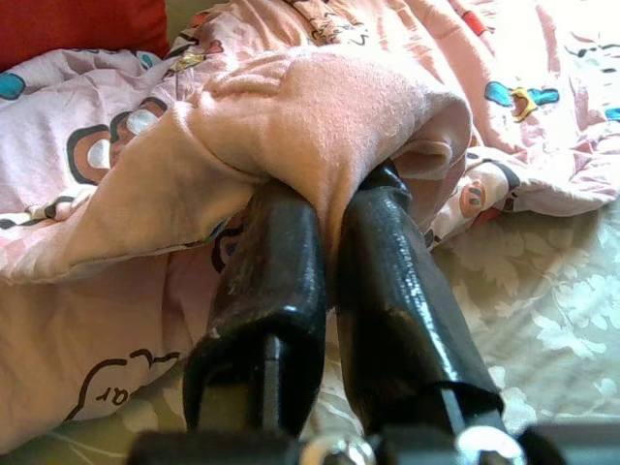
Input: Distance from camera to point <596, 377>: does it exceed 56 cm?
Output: no
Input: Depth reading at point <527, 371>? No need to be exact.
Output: 34 cm
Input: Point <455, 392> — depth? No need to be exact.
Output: 7 cm
